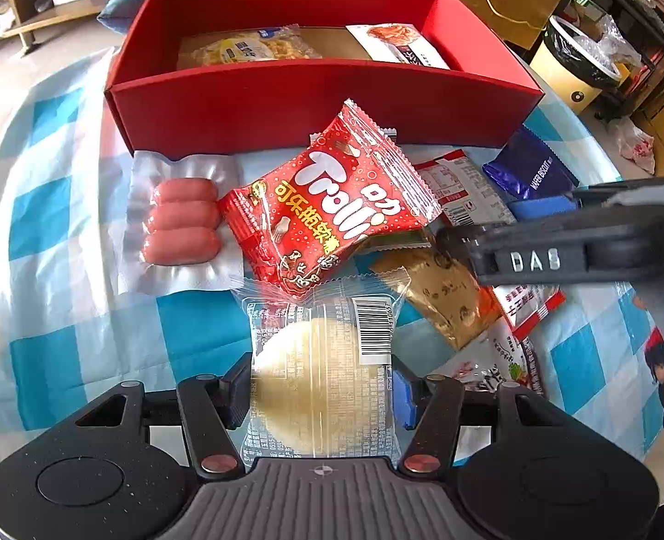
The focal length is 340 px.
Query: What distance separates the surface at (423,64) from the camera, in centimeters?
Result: ~25.3 centimeters.
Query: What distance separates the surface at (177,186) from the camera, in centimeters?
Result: ~18.0 centimeters.
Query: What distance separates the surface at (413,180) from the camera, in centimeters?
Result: ~15.7 centimeters.
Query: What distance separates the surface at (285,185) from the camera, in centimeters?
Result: ~16.9 centimeters.
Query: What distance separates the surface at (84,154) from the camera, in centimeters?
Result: ~19.3 centimeters.
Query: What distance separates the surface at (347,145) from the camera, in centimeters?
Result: ~17.3 centimeters.
